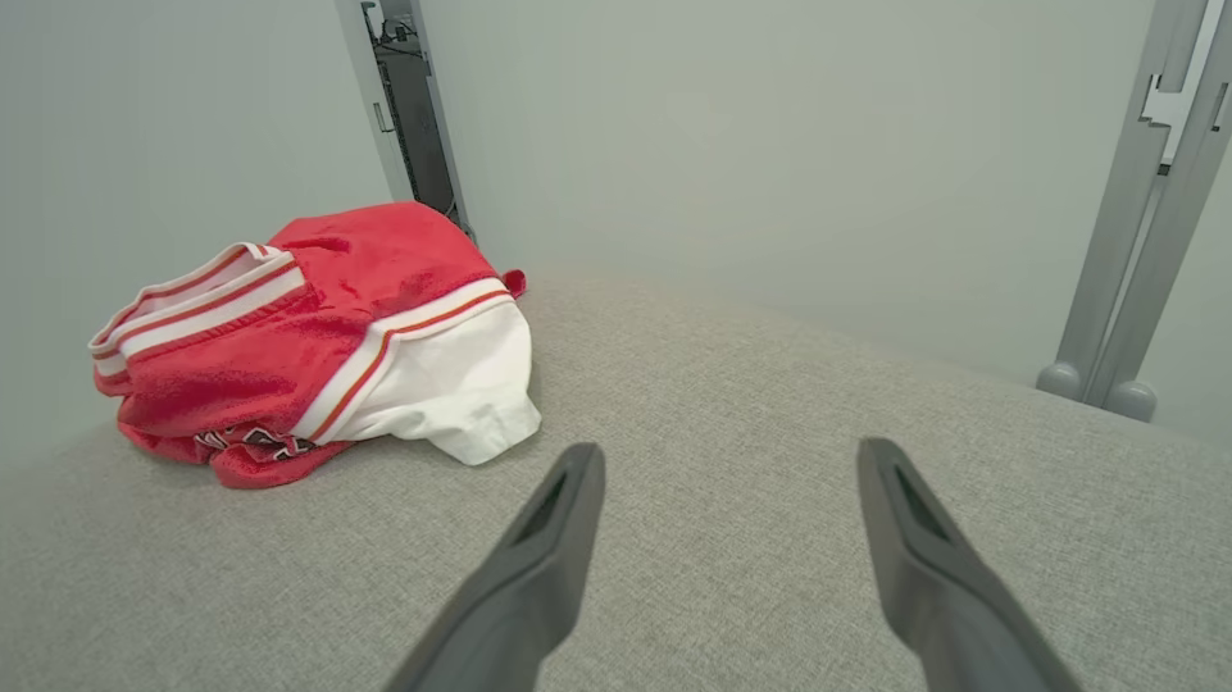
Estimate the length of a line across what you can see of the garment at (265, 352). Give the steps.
Physical size ≈ 22.8 cm
Endpoints: (94, 372), (527, 323)
Size in the image = √((527 - 94)² + (372 - 323)²) = 436 px
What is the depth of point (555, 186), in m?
0.96
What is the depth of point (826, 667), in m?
0.20
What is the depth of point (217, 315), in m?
0.29
